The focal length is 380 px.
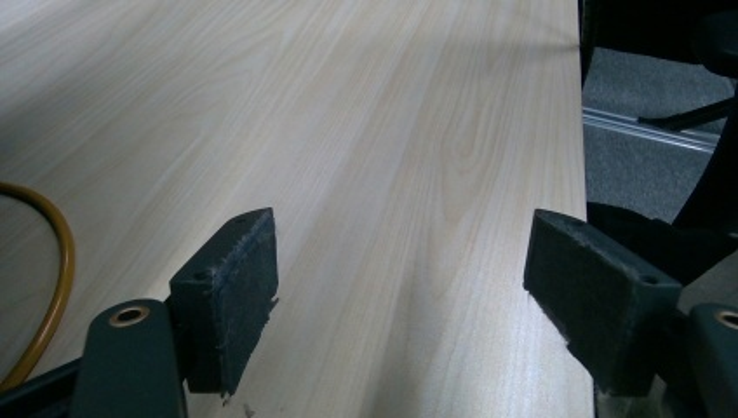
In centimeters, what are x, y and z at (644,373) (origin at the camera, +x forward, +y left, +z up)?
(7.1, -5.2, -3.1)

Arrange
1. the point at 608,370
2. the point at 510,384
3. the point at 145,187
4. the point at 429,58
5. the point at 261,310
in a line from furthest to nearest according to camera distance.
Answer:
the point at 429,58 > the point at 145,187 > the point at 510,384 > the point at 261,310 > the point at 608,370

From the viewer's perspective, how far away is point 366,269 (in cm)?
18.0

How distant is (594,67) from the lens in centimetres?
143.1

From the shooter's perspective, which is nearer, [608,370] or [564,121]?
[608,370]

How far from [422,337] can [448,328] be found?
1.2 centimetres

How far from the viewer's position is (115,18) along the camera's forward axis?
315 millimetres

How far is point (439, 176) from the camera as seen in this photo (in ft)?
0.712

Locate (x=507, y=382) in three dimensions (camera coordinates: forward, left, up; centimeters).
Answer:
(15.1, -5.5, -6.9)

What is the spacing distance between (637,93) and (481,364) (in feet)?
5.154

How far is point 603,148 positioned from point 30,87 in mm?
1325

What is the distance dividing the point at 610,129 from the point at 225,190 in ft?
4.445

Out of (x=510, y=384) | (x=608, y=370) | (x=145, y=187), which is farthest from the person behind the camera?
(x=145, y=187)

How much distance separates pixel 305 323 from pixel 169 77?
21.1cm

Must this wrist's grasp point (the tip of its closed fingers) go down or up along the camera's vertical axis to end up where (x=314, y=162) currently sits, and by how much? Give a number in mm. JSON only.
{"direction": "up", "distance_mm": 35}

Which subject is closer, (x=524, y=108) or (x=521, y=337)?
(x=521, y=337)

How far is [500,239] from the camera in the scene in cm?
19.2

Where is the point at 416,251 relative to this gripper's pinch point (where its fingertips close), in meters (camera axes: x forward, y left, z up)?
(0.073, -0.014, -0.013)

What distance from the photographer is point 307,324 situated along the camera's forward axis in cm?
16.3

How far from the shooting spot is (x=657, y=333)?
6.9 centimetres

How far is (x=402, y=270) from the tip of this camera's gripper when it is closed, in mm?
70

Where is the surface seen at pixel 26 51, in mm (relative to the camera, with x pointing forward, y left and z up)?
(281, 256, 118)

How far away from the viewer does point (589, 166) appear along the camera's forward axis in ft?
3.677

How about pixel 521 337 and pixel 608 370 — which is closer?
pixel 608 370

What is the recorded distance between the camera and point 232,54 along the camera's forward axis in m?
0.287

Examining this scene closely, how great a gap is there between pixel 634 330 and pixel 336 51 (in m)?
0.277

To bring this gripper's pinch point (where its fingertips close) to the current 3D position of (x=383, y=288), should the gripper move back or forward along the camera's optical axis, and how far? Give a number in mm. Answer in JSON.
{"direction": "forward", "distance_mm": 61}
